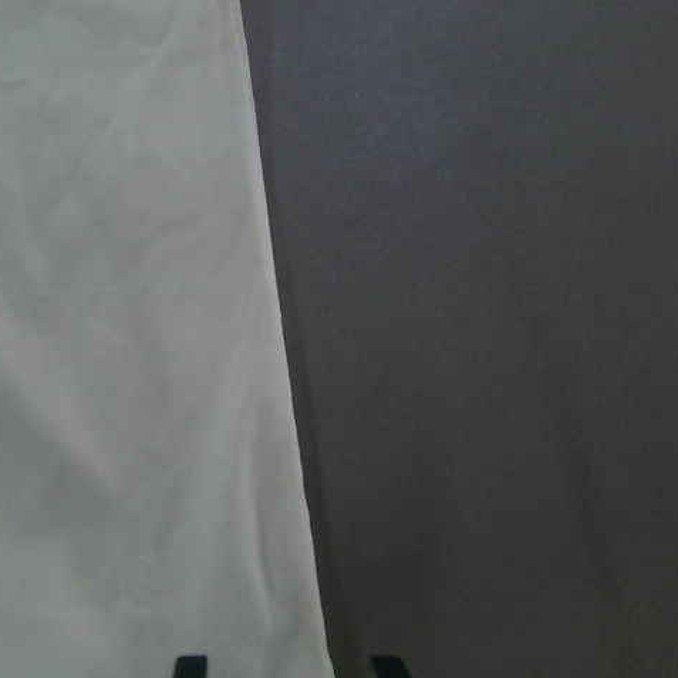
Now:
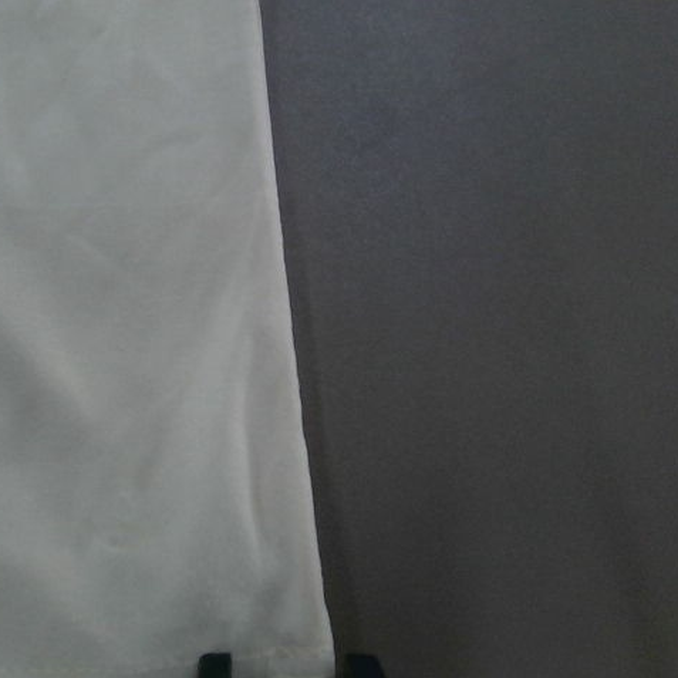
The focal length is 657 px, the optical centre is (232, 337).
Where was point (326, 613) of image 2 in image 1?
[330, 663]
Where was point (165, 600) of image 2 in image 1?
[185, 654]
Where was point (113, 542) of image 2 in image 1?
[136, 602]
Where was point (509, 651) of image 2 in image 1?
out of view
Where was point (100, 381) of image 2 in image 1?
[119, 455]
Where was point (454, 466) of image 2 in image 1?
[445, 523]
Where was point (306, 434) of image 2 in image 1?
[308, 497]
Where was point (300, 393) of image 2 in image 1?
[301, 458]
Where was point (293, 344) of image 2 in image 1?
[294, 413]
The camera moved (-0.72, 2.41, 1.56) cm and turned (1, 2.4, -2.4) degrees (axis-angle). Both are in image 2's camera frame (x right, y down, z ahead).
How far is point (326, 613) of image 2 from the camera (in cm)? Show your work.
Same point in image 1: (330, 663)
Lens distortion: small
Without the rotation = (330, 663) rotated by (-1, -2.4, 2.4) degrees = (289, 679)
Shift in y = 679 - 613 = 66 px
Pixels from centre = 679 - 337 = 342 px
Depth = (focal length * move down - pixels from centre * move ahead) / shift = (657 * 2.41 - 342 * 1.56) / 66 = (1583.37 - 533.52) / 66 = 1049.85 / 66 = 15.9 cm
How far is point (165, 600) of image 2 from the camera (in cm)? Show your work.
Same point in image 1: (185, 654)
Lens distortion: small
Without the rotation = (185, 654) rotated by (-1, -2.4, 2.4) degrees = (143, 667)
Shift in y = 667 - 600 = 67 px
Pixels from centre = 667 - 337 = 330 px
Depth = (focal length * move down - pixels from centre * move ahead) / shift = (657 * 2.41 - 330 * 1.56) / 67 = (1583.37 - 514.8) / 67 = 1068.57 / 67 = 15.9 cm
